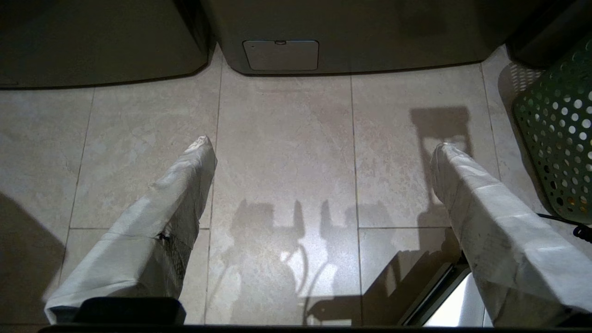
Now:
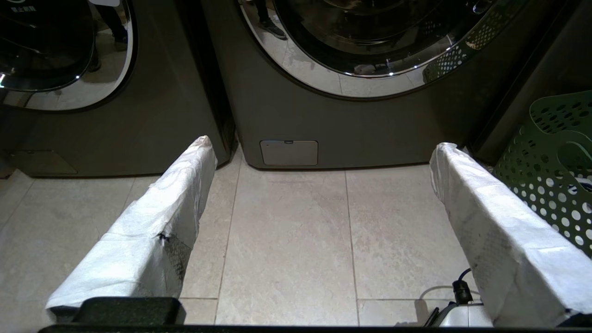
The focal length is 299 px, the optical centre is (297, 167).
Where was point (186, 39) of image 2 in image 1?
out of view
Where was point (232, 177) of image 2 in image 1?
[214, 85]
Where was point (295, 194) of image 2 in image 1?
[291, 106]
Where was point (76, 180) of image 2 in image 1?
[21, 91]
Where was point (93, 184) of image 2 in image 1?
[44, 97]
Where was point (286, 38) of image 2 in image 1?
out of view
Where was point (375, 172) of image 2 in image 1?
[388, 78]
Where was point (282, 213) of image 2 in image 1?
[275, 131]
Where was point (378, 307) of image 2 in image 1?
[380, 236]
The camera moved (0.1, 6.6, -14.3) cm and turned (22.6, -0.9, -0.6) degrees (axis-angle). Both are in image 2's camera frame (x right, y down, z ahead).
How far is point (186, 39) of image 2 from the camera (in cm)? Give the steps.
Same point in image 1: out of view, so can't triangulate
Depth by eye ~ 60.5 cm
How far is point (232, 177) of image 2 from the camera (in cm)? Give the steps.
Same point in image 1: (214, 85)
Lens distortion: small
Corrected for the turn = (214, 85) rotated by (-22.6, 0.9, 0.6) degrees = (222, 204)
Shift in y = 204 - 177 = 27 px
Pixels from centre = 204 - 167 = 37 px
Depth = (focal length * move down - pixels from centre * move ahead) / shift = (299 * 6.6 - 37 * (-14.3)) / 27 = (1973.4 - (-529.1)) / 27 = 2502.5 / 27 = 92.7 cm
